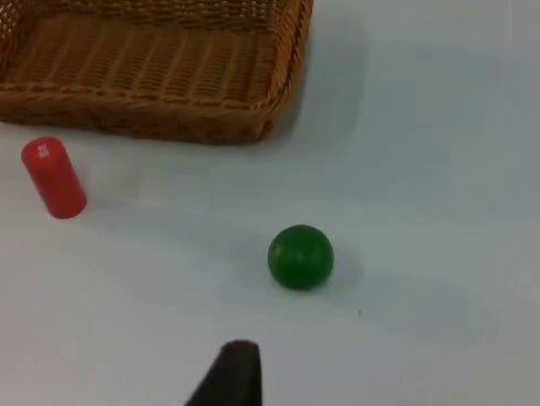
The spot at column 30, row 279 and the basket at column 137, row 46 differ in depth, and the closer of them is the spot at column 30, row 279.
From the lens, the ball at column 301, row 256 is about 43.6 centimetres away.
The spot at column 280, row 65 appears at a camera distance of 53.7 centimetres.
